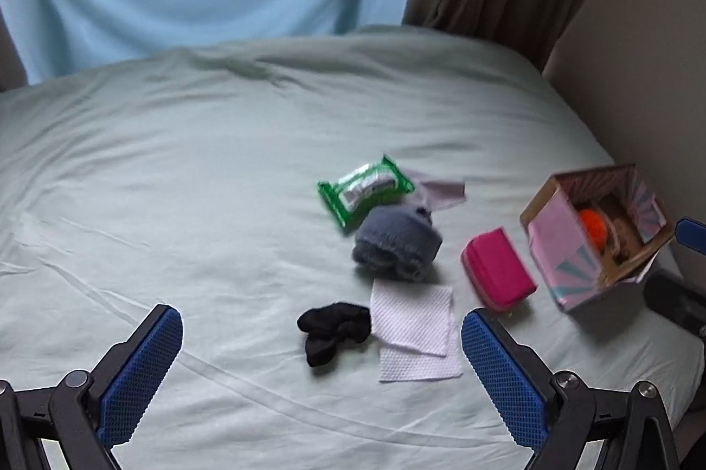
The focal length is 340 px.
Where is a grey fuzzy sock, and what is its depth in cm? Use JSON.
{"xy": [399, 241], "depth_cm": 34.4}
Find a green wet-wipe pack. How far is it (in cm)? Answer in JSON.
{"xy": [378, 182], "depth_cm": 41.5}
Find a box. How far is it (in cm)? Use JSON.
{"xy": [574, 270], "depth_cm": 34.2}
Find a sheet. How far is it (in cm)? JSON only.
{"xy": [80, 202], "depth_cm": 37.6}
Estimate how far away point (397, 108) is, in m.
0.571
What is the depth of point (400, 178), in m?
0.424
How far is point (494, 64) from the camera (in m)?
0.689
